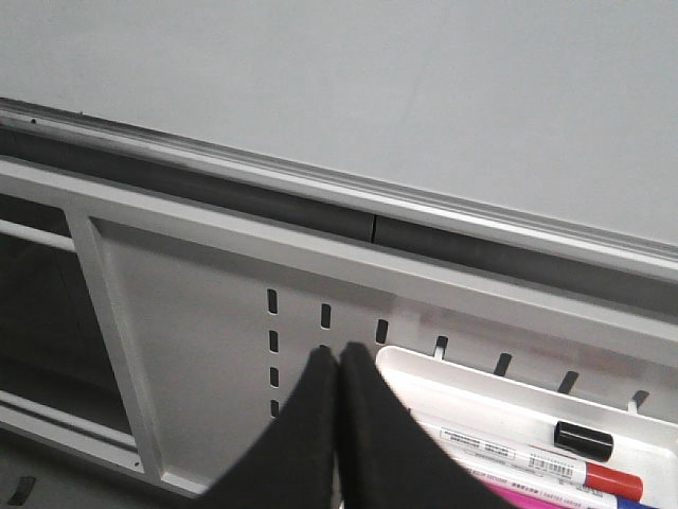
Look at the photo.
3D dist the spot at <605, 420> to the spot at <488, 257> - 0.138 meters
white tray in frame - Yes
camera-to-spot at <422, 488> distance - 0.064 meters
